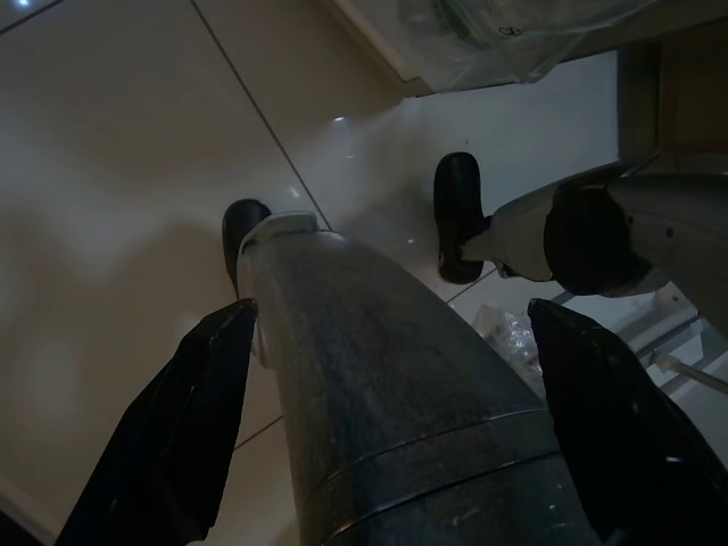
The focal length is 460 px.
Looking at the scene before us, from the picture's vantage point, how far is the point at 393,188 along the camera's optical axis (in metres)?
0.641

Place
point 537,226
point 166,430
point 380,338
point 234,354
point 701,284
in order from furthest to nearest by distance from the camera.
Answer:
point 537,226 > point 701,284 > point 380,338 > point 234,354 > point 166,430

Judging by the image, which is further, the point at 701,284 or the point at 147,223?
the point at 147,223

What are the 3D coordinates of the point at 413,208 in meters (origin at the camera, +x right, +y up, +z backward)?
(0.073, 0.095, -0.658)

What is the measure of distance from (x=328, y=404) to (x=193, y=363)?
0.154 feet

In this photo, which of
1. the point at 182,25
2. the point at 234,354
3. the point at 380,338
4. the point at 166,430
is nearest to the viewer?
the point at 166,430

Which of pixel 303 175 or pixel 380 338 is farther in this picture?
pixel 303 175

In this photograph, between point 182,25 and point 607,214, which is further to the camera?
point 182,25

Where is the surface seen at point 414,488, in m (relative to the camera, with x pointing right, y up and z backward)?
(0.011, -0.047, -0.100)

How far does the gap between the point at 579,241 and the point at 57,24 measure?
1.915ft

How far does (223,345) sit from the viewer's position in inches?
3.72

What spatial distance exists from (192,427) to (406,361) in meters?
0.063

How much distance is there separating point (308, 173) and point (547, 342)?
536 millimetres

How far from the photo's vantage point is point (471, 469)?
9.6 centimetres

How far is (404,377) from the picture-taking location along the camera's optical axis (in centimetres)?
12.1

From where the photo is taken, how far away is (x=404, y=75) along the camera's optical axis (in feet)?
1.934

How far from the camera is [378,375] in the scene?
0.407ft

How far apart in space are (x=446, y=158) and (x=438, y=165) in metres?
0.016

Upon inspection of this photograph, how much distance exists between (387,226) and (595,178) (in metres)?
0.335

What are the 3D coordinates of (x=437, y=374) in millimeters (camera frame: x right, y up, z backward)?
(19, -26, -119)

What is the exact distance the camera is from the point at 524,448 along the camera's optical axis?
9.8 centimetres

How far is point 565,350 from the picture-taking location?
0.097 meters

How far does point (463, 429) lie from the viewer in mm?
102
